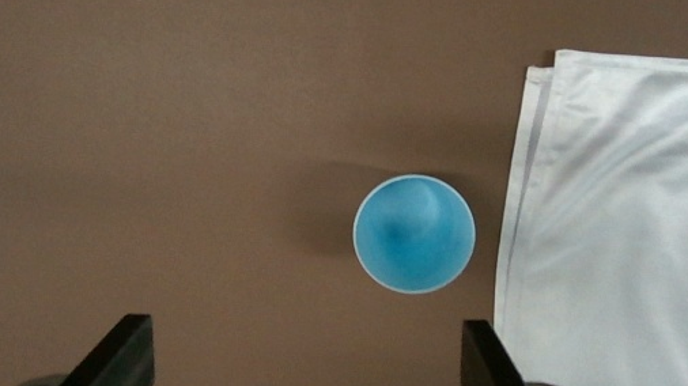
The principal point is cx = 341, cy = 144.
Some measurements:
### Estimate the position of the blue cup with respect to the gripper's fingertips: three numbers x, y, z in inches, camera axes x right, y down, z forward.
2.7, 0.3, 9.9

